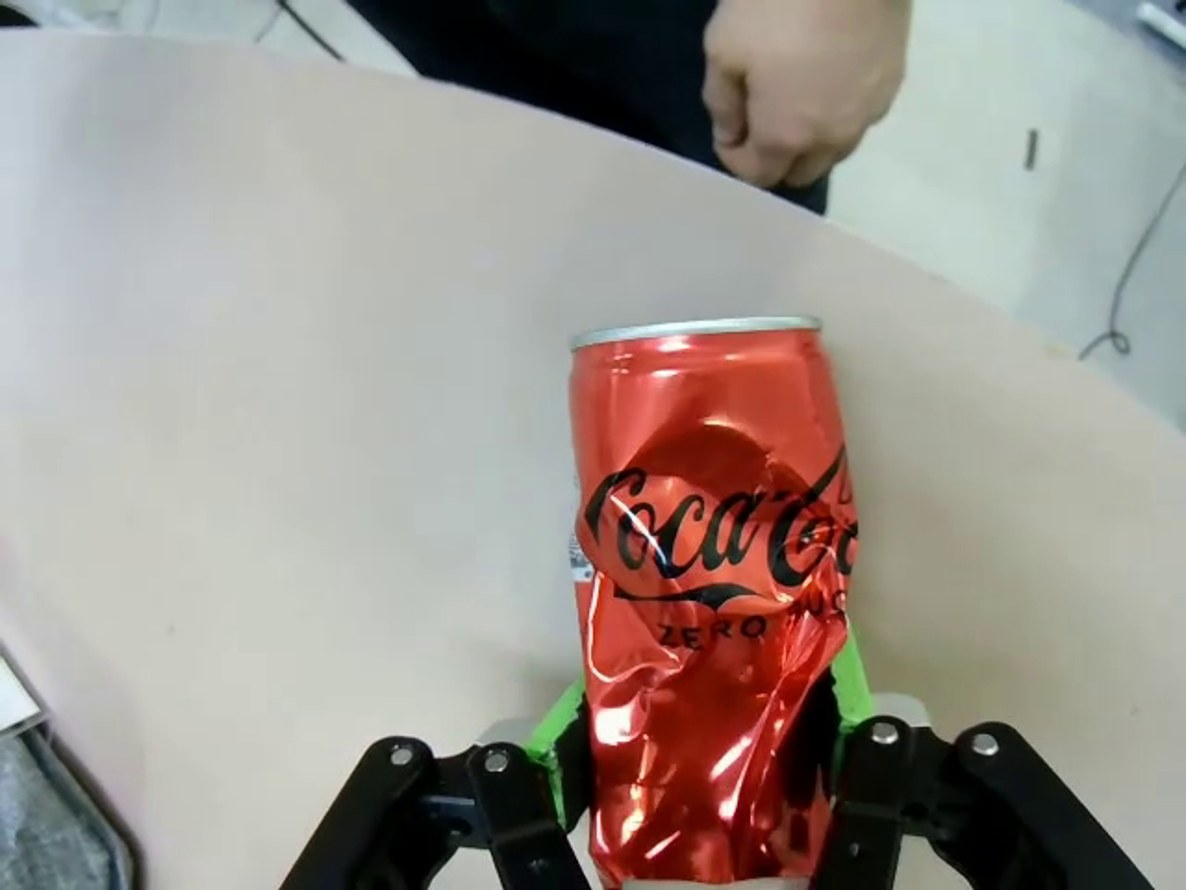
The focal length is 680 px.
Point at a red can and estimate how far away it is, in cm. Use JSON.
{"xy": [714, 547], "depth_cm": 10.1}
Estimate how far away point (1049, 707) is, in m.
0.133
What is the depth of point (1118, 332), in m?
0.857
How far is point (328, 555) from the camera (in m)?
0.182
